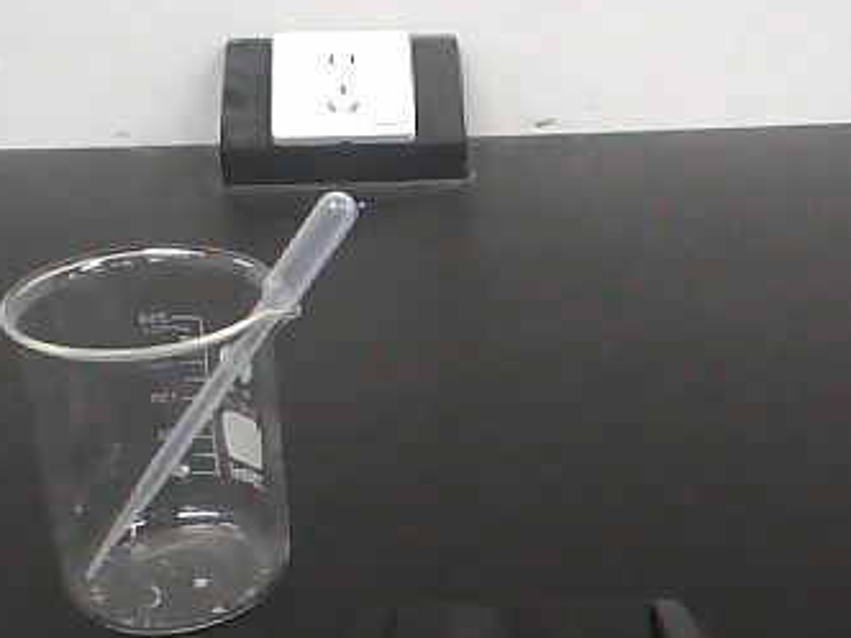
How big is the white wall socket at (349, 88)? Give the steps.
Real size ≈ 8.6 cm
Endpoints: (272, 88), (413, 88)
Size in pixels = 413 − 272 = 141 px
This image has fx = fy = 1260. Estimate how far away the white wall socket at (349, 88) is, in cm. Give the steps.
Distance = focal length × real size / size in pixels = 1260 × 8.6 / 141 = 76.9 cm
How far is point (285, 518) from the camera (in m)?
0.40
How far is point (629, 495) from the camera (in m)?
0.44
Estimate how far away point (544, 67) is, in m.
0.83
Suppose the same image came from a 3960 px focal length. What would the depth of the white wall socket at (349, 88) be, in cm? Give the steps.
Distance = focal length × real size / size in pixels = 3960 × 8.6 / 141 = 241.5 cm
